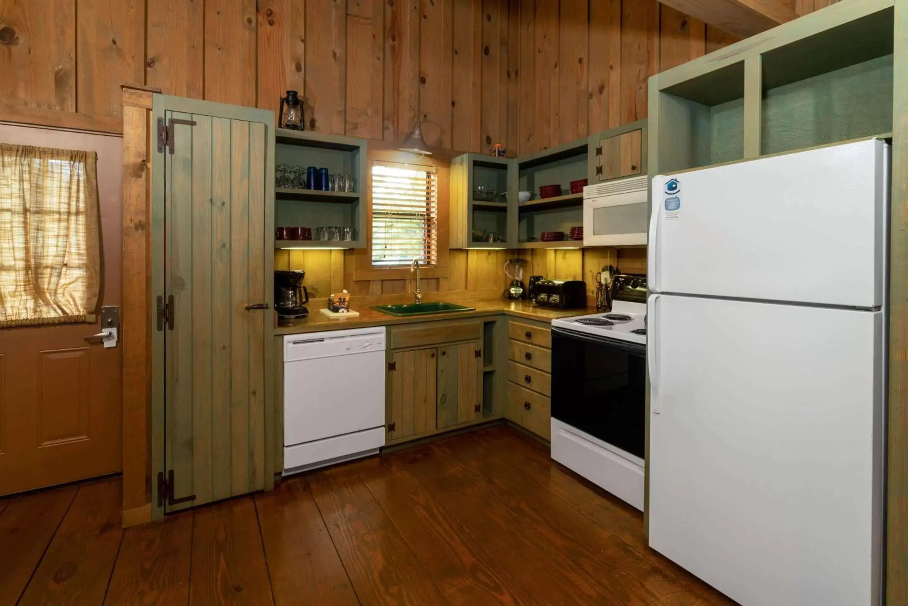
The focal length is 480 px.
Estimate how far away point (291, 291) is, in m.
3.121
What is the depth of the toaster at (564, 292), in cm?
360.2
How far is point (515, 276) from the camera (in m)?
4.434
